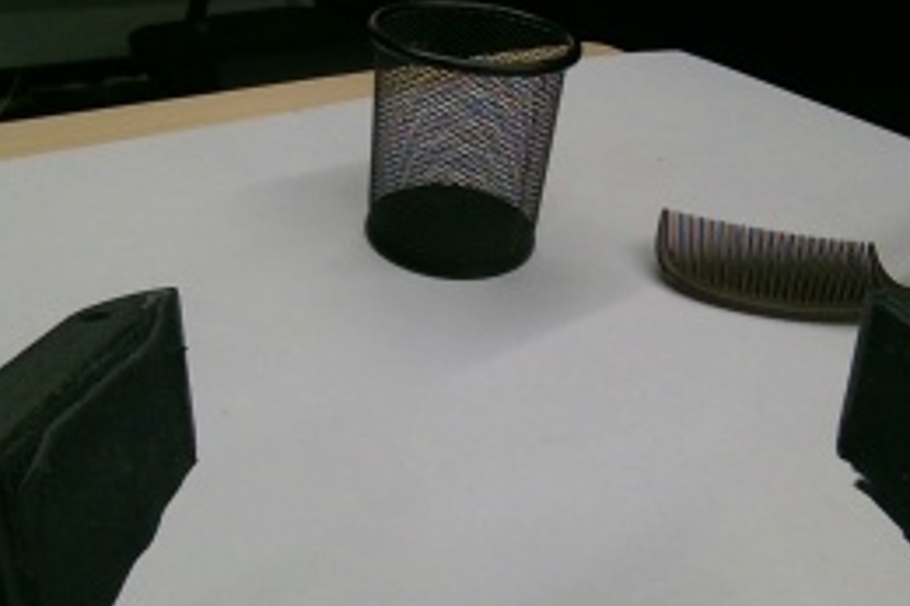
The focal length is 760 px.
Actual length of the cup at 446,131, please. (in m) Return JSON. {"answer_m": 0.127}
